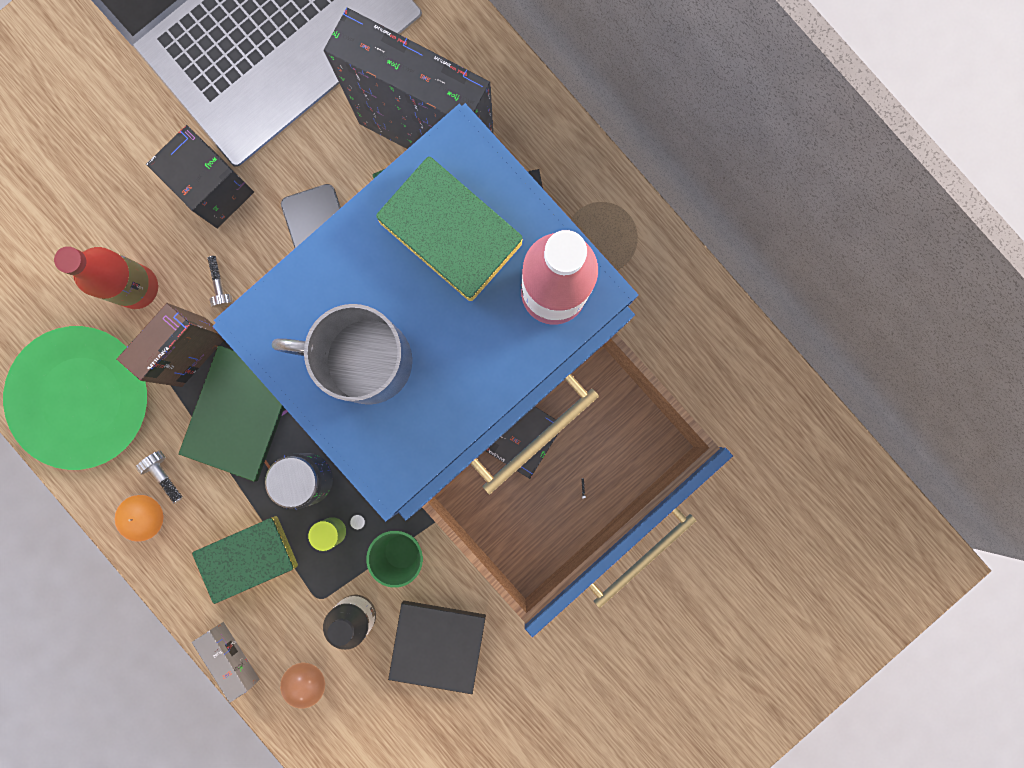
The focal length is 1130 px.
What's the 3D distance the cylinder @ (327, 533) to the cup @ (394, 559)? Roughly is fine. 11 cm.
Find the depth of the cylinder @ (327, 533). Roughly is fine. 141 cm.
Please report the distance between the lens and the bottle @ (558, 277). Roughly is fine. 84 cm.
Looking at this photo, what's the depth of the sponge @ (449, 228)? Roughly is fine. 101 cm.
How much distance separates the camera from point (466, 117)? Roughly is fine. 105 cm.
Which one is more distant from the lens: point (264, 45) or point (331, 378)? Point (264, 45).
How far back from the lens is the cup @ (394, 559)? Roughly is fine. 148 cm.
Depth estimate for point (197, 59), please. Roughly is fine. 150 cm.
